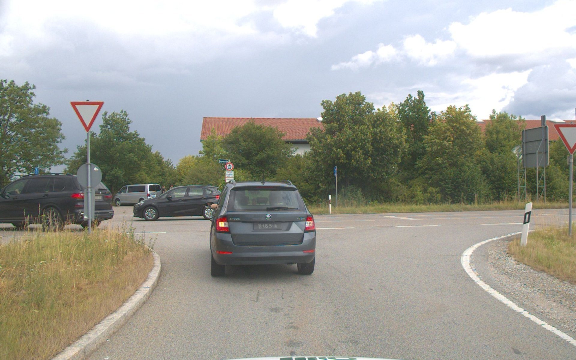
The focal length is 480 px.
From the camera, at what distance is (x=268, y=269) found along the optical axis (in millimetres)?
7971

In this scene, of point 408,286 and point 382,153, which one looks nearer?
point 408,286

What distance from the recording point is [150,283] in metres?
6.60

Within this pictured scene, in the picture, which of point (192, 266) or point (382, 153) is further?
point (382, 153)

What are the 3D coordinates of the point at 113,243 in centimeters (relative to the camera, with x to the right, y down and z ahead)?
(-346, 123, 934)

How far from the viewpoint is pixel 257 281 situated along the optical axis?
22.7 ft

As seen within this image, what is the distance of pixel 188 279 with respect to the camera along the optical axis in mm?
7158

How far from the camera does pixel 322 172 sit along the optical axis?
35811 millimetres

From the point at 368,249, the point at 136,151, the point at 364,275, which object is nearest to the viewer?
the point at 364,275

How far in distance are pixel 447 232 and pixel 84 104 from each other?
33.6 feet

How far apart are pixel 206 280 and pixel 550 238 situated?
8.09 meters

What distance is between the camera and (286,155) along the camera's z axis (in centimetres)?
4422

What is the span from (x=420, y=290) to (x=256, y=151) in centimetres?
3560

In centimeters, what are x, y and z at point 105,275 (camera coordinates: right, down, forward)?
(-257, 129, 665)

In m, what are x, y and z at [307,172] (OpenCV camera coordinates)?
(1.10, -0.33, 36.57)

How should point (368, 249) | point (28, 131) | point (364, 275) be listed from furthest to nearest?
1. point (28, 131)
2. point (368, 249)
3. point (364, 275)

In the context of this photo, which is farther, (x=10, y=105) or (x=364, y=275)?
(x=10, y=105)

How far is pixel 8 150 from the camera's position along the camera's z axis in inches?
1202

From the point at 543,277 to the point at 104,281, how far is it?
6.61 m

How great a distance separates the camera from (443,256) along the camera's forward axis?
31.7ft

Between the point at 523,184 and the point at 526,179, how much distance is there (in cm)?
144

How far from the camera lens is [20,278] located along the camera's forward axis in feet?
21.0

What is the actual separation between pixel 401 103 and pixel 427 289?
128 feet
